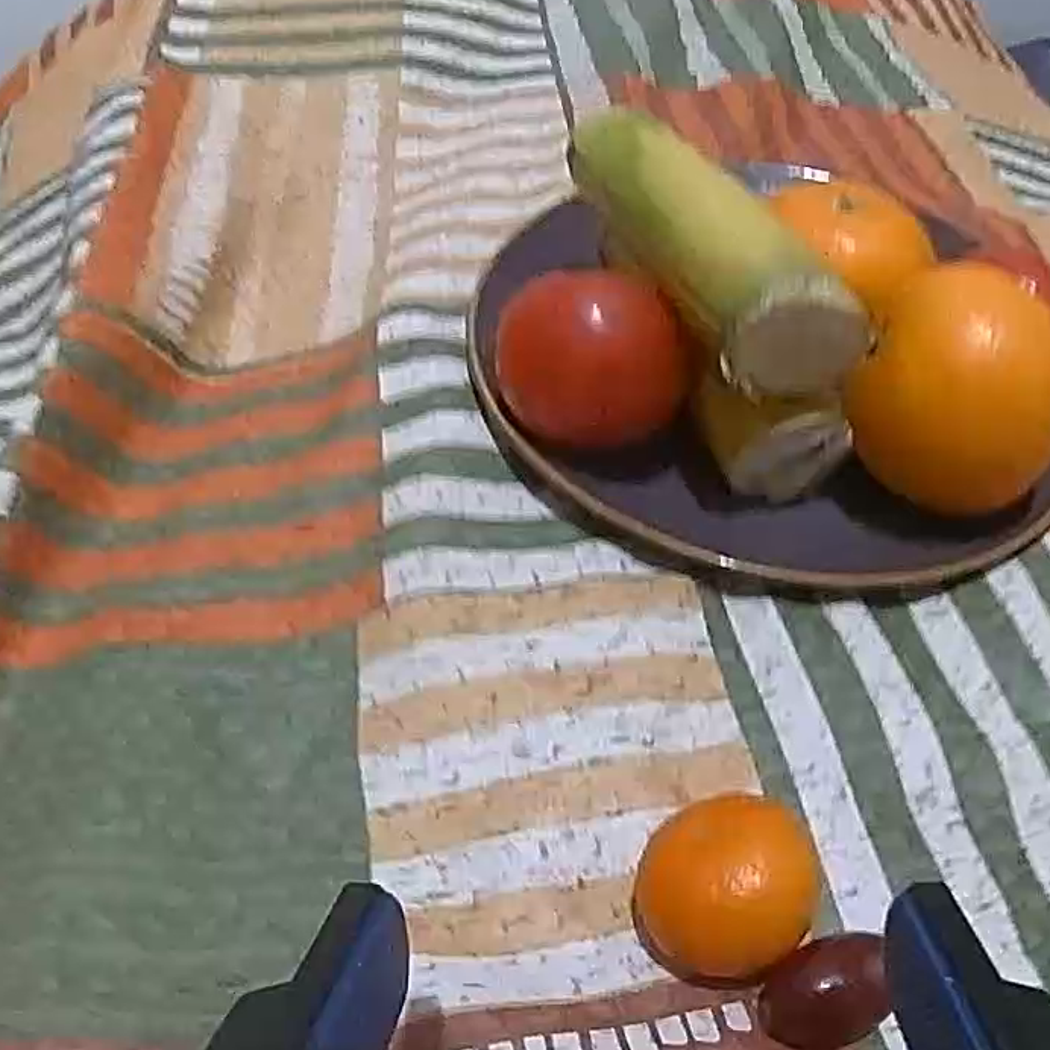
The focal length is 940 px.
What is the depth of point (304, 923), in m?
0.170
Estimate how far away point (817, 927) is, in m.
0.178
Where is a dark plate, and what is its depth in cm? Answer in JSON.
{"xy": [660, 493], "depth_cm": 24.5}
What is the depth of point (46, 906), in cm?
16.2
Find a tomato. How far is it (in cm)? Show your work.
Pixel: (592, 351)
Endpoints: (495, 360), (692, 360)
Apparent span = 692 − 495 = 197 px
Physical span ≈ 5.0 cm
Depth = focal length × physical span / apparent span = 940 × 5.0 / 197 = 23.9 cm
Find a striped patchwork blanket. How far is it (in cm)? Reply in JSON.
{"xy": [155, 604], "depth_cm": 21.5}
